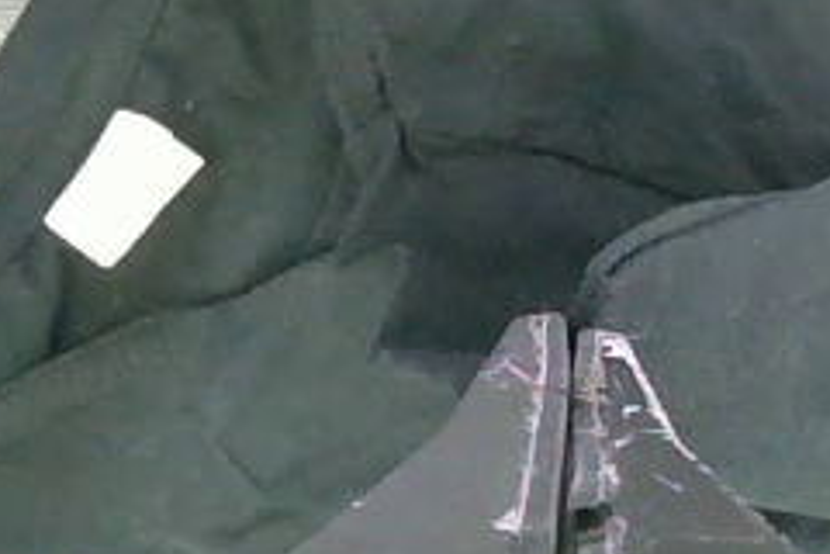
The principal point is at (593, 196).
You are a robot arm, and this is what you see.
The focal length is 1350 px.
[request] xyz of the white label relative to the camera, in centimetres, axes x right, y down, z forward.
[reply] -10.3, -0.7, 30.6
